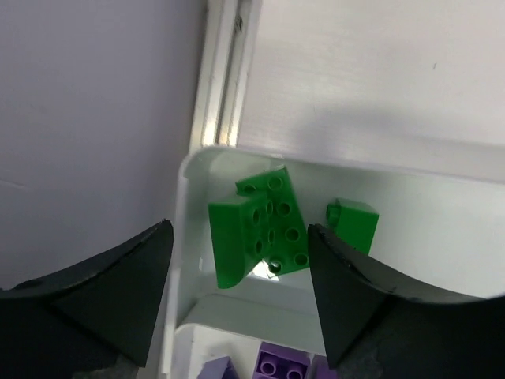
Query: To move the view from the purple brick seen at column 225, row 367 over to the lime green lego seen at column 353, row 220, should the camera pan right or left?
Result: right
Query: If the purple brick seen at column 225, row 367 should be pushed away from the lime green lego seen at column 353, row 220, do the fingers go on its left or right side in the camera image?
Result: right
Query: Looking from the bottom of the picture upward, is the lime green lego seen at column 353, row 220 seen earlier than the purple brick seen at column 225, row 367?
Result: no
